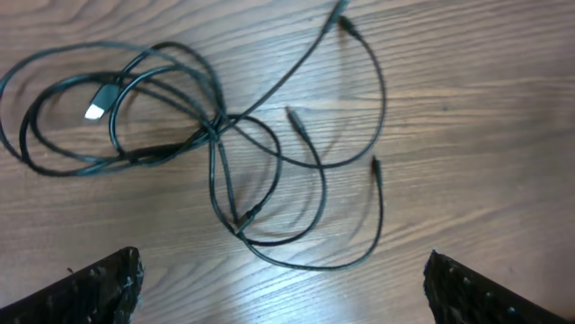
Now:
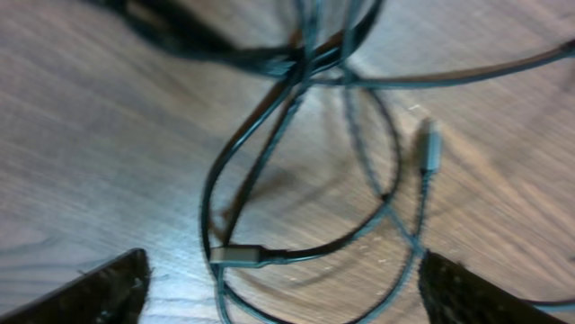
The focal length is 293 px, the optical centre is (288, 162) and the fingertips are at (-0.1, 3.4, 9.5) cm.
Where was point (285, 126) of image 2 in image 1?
[224, 156]
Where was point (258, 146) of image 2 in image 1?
[221, 172]
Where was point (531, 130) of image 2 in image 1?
[347, 70]
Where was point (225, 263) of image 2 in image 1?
[240, 230]
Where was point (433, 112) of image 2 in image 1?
[287, 100]
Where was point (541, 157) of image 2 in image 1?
[365, 76]
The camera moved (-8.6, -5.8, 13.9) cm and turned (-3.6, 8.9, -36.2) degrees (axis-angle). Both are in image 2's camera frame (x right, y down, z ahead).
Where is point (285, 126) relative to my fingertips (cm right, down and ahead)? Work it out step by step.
Match in image 1: (224, 156)
Lens distortion: small
With the camera's turn undone = (224, 156) rotated by (3.6, -8.9, 36.2) degrees = (200, 85)
Parallax in x = 200 − 285 = -85 px
Pixels from centre = 200 − 288 = -88 px
Depth = (focal length × move right − pixels from centre × move ahead) ÷ parallax = (293 × (-8.6) − (-88) × 13.9) ÷ (-85) = (-2519.8 − (-1223.2)) ÷ (-85) = -1296.6 ÷ (-85) = 15.3 cm
Right of the camera = (x − centre x) × depth ÷ focal length = (285 − 288) × 15.3 ÷ 293 = -0.2 cm
Down from the camera = (y − centre y) × depth ÷ focal length = (126 − 162) × 15.3 ÷ 293 = -1.9 cm
From the fingertips = (right, down, depth) − fingertips = (-0.2, -1.9, 15.3) − (-0.1, 3.4, 9.5) = (-0.1, -5.3, 5.8) cm
Between the fingers? no
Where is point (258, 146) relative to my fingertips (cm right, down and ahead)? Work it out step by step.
Match in image 1: (221, 172)
Lens distortion: small
With the camera's turn undone = (221, 172) rotated by (3.6, -8.9, 36.2) degrees = (187, 97)
Parallax in x = 187 − 258 = -71 px
Pixels from centre = 187 − 288 = -101 px
Depth = (focal length × move right − pixels from centre × move ahead) ÷ parallax = (293 × (-8.6) − (-101) × 13.9) ÷ (-71) = (-2519.8 − (-1403.9)) ÷ (-71) = -1115.9 ÷ (-71) = 15.7 cm
Right of the camera = (x − centre x) × depth ÷ focal length = (258 − 288) × 15.7 ÷ 293 = -1.6 cm
Down from the camera = (y − centre y) × depth ÷ focal length = (146 − 162) × 15.7 ÷ 293 = -0.9 cm
From the fingertips = (right, down, depth) − fingertips = (-1.6, -0.9, 15.7) − (-0.1, 3.4, 9.5) = (-1.5, -4.3, 6.2) cm
Between the fingers? no
